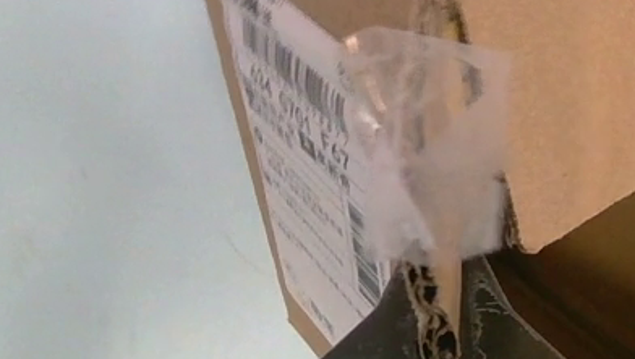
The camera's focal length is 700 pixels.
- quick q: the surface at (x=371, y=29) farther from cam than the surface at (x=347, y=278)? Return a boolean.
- False
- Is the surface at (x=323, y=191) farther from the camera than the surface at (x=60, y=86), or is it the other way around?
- The surface at (x=60, y=86).
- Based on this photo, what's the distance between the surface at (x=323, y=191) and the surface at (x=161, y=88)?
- 34.8 centimeters.
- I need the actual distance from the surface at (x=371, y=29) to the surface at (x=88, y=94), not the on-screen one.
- 39.8 centimeters.
